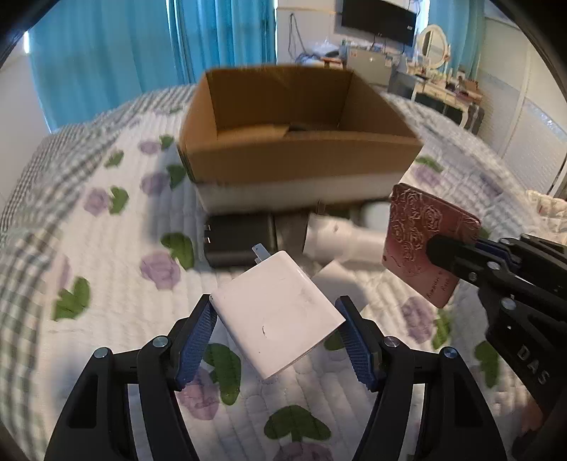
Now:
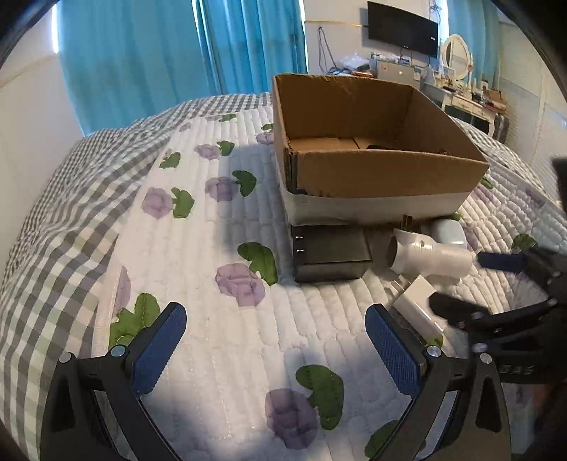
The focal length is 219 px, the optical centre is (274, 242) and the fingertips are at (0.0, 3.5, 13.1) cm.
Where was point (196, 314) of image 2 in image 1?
[119, 294]
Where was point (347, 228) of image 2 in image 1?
[255, 216]
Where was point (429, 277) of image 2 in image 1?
[348, 263]
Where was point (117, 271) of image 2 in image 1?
[61, 261]
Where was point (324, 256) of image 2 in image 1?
[230, 243]
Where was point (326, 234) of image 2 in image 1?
[231, 222]
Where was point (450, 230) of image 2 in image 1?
[379, 214]
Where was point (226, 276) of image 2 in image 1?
[149, 263]
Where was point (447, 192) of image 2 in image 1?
[370, 174]
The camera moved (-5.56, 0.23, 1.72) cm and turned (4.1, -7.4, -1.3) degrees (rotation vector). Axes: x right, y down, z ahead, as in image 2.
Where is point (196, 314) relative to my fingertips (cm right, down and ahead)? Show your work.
Same point in image 1: (119, 294)
Lens distortion: too large to triangulate
Estimated depth ≈ 13.4 cm
Right of the camera ≈ -5.3 cm
Down from the camera ≈ 4.7 cm
From the fingertips = (right, down, depth) - fingertips = (-5.3, 4.7, 13.4) - (0.0, 3.5, 13.1) = (-5.3, 1.2, 0.3) cm
Between the fingers? no
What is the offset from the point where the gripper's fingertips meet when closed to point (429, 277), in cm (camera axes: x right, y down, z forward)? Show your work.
Same point in image 1: (348, 263)
Lens distortion: too large to triangulate
Estimated depth ≈ 17.8 cm
Right of the camera ≈ 15.6 cm
Down from the camera ≈ 3.5 cm
From the fingertips = (right, down, depth) - fingertips = (15.6, 3.5, 17.8) - (0.0, 3.5, 13.1) = (15.6, 0.0, 4.7) cm
Between the fingers? no
